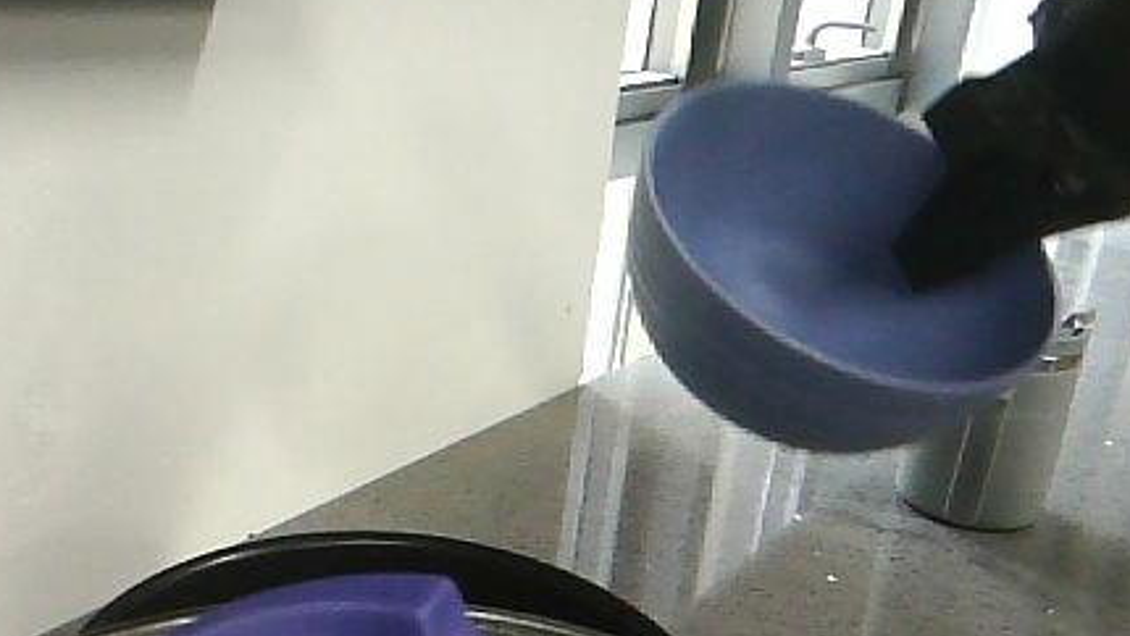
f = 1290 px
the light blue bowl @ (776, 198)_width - 14.0 centimetres
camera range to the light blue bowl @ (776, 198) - 48.1 centimetres
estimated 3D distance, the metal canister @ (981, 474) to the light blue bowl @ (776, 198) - 35.8 centimetres
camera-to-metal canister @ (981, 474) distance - 76.0 centimetres
